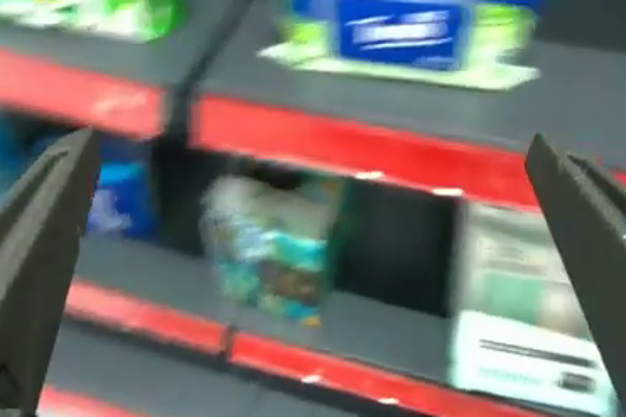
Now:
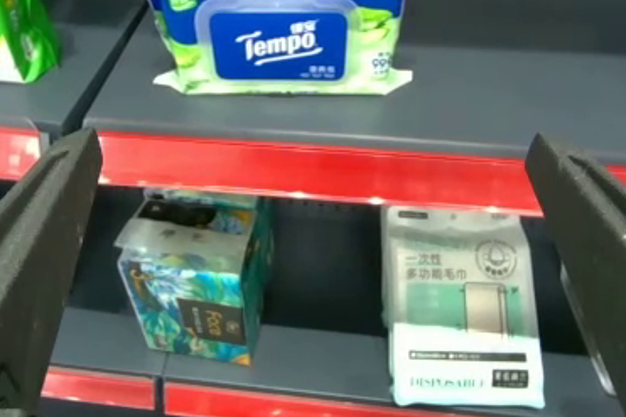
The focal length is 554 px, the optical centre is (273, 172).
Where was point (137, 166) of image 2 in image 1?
[235, 133]
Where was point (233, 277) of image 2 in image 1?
[312, 244]
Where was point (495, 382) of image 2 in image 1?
[563, 384]
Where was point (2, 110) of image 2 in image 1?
[123, 65]
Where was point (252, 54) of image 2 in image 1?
[364, 39]
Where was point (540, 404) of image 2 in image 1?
[608, 414]
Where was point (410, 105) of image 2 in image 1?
[525, 104]
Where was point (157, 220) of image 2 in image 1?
[251, 178]
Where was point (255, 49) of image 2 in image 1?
[368, 34]
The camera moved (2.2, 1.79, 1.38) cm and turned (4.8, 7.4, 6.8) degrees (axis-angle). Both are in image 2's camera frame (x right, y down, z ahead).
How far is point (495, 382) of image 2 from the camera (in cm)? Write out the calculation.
Match in image 1: (563, 384)
Lens distortion: small
Without the rotation = (563, 384) rotated by (-4.8, -7.4, -6.8) degrees = (509, 393)
Disparity in x = 509 - 495 = 14 px
Pixels from centre = 509 - 273 = 236 px
Depth = (focal length · move right - pixels from centre · move ahead) / disparity = (554 · 2.2 - 236 · 1.38) / 14 = (1218.8 - 325.68) / 14 = 893.12 / 14 = 63.8 cm
